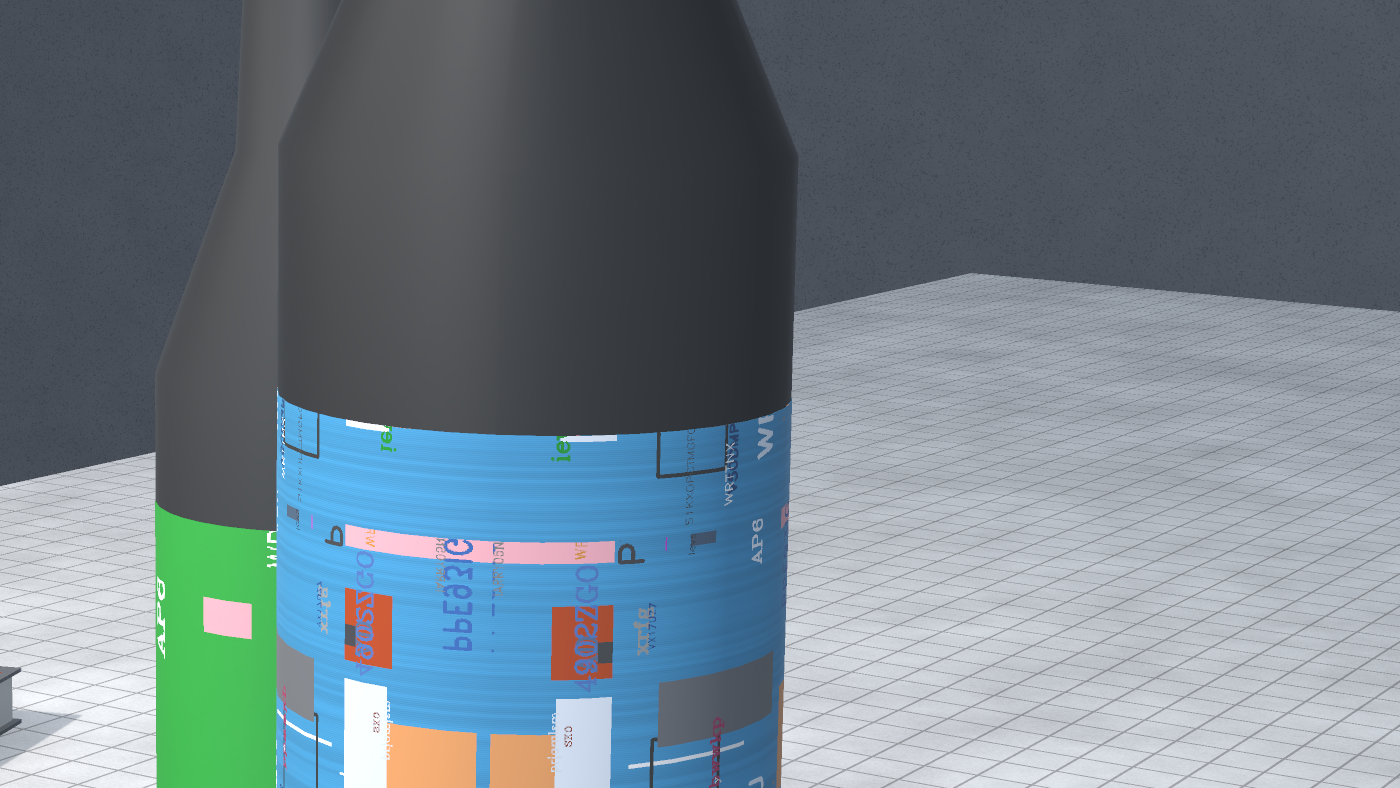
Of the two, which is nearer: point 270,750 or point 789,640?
point 270,750

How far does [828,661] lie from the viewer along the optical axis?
2.994 feet

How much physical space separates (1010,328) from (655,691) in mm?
1212

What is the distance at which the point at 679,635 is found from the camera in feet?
1.418

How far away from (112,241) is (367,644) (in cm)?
393.5

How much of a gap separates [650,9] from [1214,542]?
2.312 ft

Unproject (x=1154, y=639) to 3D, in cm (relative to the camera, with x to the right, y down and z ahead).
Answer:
(14.0, 7.5, 95.0)

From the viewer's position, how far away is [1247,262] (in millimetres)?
3729

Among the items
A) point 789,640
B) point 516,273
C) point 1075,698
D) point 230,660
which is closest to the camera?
point 516,273

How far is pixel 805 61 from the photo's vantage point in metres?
3.890

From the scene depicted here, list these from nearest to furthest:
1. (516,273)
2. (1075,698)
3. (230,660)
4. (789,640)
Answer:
(516,273) < (230,660) < (1075,698) < (789,640)

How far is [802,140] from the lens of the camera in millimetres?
3907

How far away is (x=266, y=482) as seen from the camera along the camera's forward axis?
522 mm

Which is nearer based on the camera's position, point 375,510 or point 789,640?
point 375,510

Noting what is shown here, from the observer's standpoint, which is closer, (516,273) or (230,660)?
(516,273)

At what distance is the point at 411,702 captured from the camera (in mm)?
430

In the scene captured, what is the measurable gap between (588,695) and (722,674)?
2.2 centimetres

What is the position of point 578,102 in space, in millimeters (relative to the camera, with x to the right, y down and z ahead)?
(-16, -39, 418)

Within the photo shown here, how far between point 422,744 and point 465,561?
0.089ft

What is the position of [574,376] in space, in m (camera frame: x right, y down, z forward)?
(-0.017, -0.002, 0.420)

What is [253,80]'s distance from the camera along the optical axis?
0.530m

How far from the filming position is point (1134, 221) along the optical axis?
3.771 m

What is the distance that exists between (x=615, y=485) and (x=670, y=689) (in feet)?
0.102
